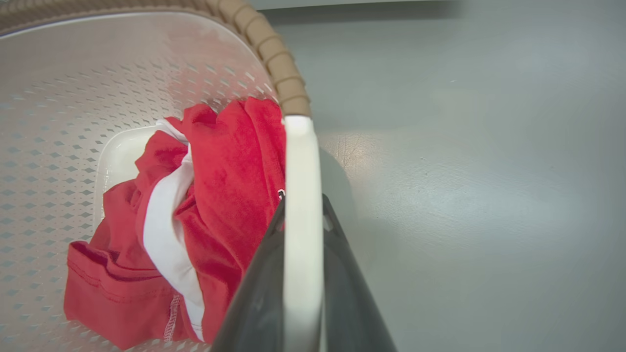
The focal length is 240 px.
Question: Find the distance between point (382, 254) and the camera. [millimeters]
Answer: 226 mm.

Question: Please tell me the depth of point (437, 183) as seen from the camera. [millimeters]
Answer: 218 mm.

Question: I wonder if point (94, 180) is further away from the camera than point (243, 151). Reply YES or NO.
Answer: YES.

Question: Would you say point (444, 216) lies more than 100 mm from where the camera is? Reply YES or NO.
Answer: YES.

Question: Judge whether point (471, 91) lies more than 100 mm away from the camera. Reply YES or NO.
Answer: YES.

